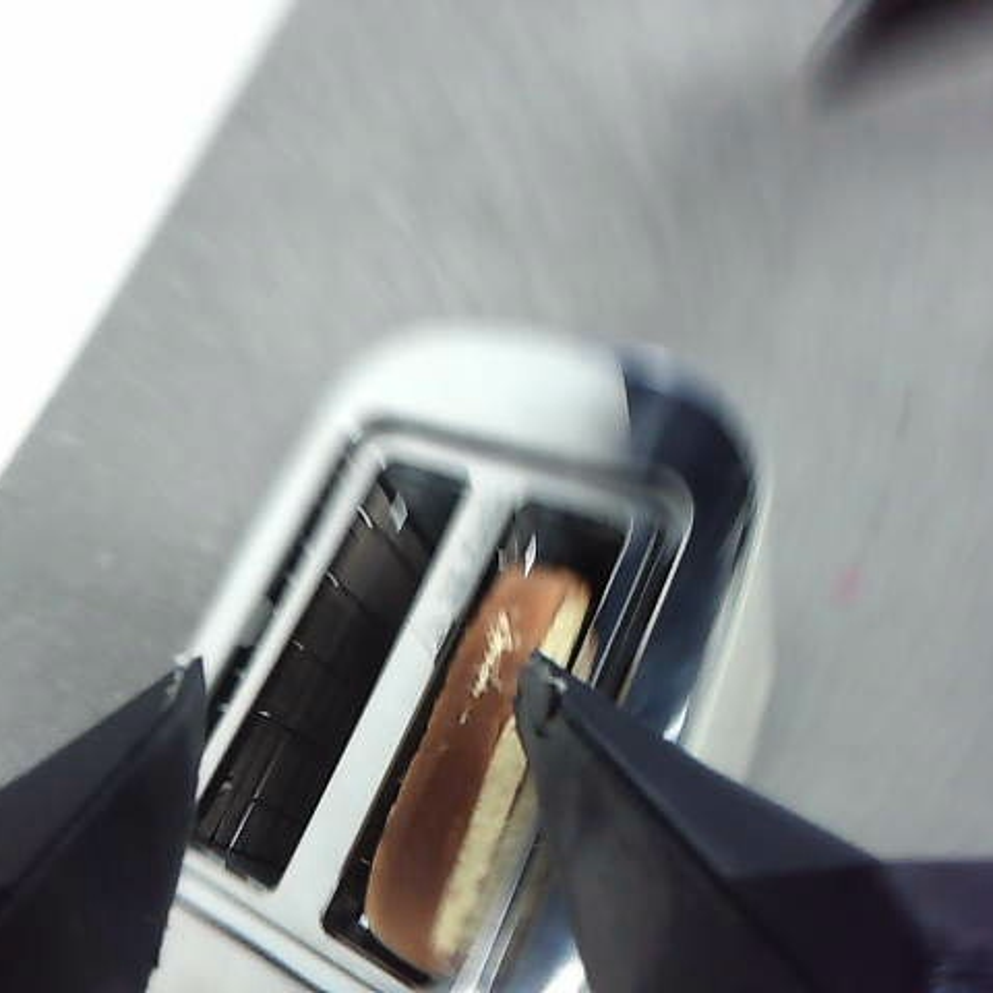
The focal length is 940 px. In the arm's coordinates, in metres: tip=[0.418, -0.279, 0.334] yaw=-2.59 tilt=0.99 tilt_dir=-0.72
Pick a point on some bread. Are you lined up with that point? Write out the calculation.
Bread: pixel (447, 818)
Going straight down, the gripper lands at: (696, 959)
Error right in the image ≈ -0.020 m
Error up in the image ≈ 0.005 m
Image right, in the arm's axes = (cos(yaw), sin(yaw)) = (cos(-2.59), sin(-2.59)) = (-0.852, -0.524)
Image up, in the arm's axes = (-sin(yaw), cos(yaw)) = (0.524, -0.852)
Move = error right * image right + error up * image up = -0.020 * (-0.852, -0.524) + 0.005 * (0.524, -0.852) = (0.020, 0.006) m
New position = tip + move = (0.418, -0.279) + (0.020, 0.006) = (0.438, -0.273) m
Distance to move = sqrt(0.020^2 + 0.006^2) = 0.021 m
Lined up (within 0.02 m)? 0.021 >= 0.02, so no
